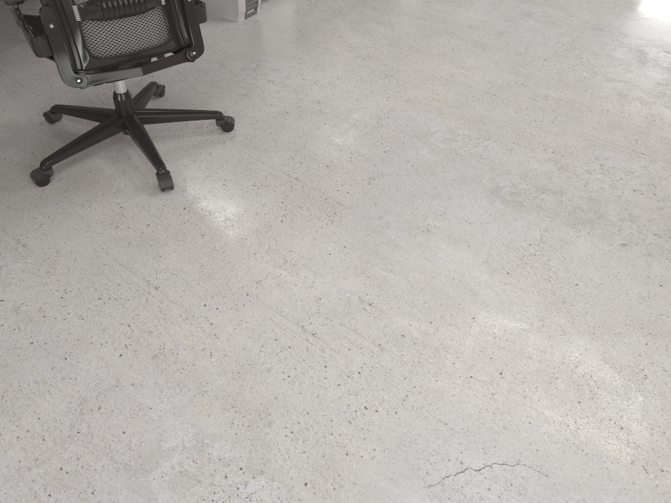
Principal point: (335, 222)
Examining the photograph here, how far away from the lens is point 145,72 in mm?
1885

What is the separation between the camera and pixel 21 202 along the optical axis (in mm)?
2029

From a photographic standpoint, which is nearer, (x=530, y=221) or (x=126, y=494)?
(x=126, y=494)

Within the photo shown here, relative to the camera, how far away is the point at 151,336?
1.60 meters

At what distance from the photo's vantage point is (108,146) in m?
2.31

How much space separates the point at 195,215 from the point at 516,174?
4.00 feet

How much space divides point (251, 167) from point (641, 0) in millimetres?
3117

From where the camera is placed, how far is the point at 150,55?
6.22ft

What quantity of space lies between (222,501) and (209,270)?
0.72m

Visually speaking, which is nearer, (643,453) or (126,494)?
(126,494)

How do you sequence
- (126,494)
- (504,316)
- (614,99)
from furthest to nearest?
(614,99) > (504,316) > (126,494)

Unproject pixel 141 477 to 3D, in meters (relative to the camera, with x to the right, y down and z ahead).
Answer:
(-0.44, 0.57, 1.30)

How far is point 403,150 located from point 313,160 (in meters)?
0.37

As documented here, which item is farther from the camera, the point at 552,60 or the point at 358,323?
the point at 552,60

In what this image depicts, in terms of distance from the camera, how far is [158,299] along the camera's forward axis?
1.70m

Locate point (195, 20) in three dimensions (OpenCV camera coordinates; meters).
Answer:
(-0.47, -0.68, 1.95)

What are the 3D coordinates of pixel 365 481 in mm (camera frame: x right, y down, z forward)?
(67, 585, 1311)

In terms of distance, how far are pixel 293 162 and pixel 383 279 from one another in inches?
27.7

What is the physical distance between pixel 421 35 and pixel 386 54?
13.8 inches

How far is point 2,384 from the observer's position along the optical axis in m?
1.47

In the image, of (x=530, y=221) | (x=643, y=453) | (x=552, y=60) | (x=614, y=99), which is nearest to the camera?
(x=643, y=453)

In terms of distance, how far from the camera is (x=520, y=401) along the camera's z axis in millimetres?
1480

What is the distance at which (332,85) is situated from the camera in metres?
2.77
